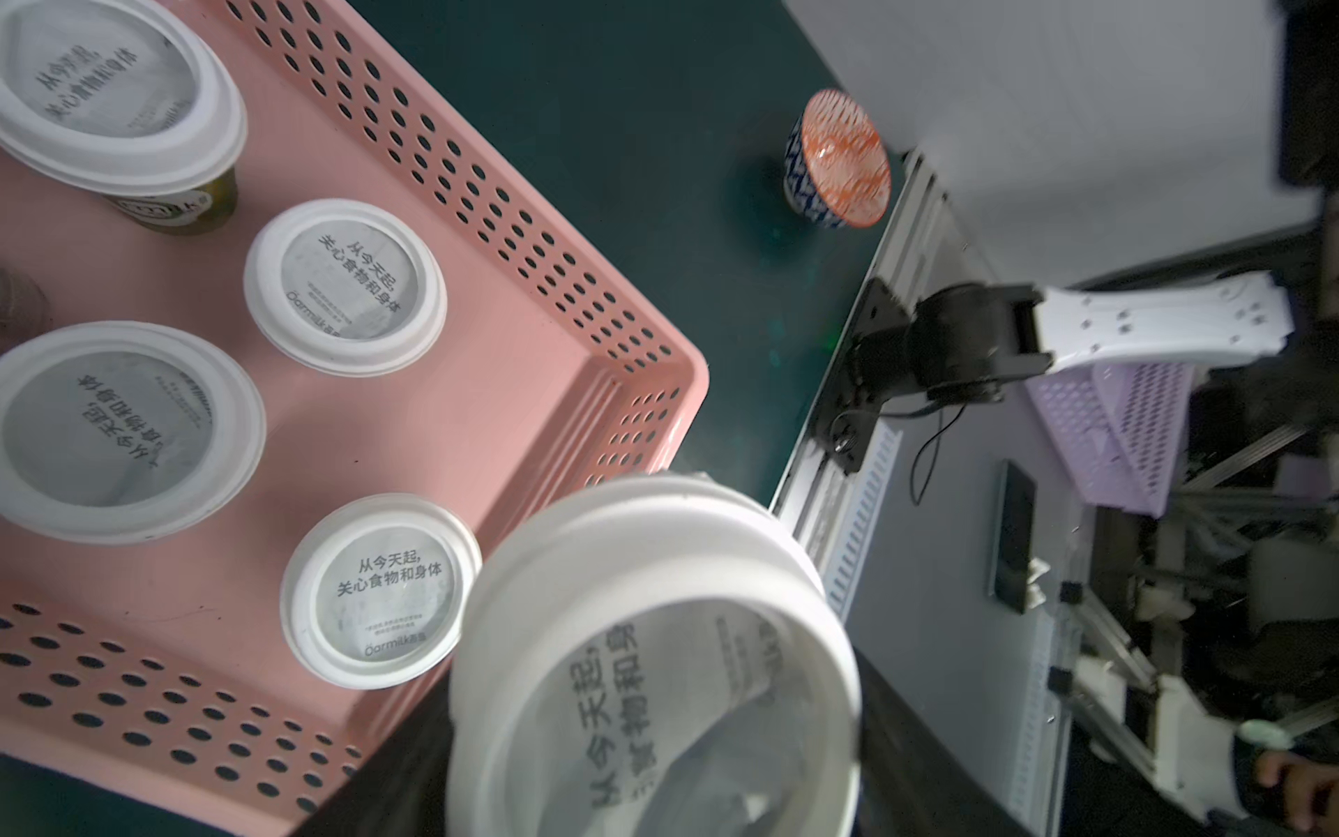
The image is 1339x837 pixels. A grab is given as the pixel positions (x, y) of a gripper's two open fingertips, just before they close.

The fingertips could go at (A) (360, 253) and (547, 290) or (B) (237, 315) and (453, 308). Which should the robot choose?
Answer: B

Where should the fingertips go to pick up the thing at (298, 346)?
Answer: [[227, 312], [459, 302]]

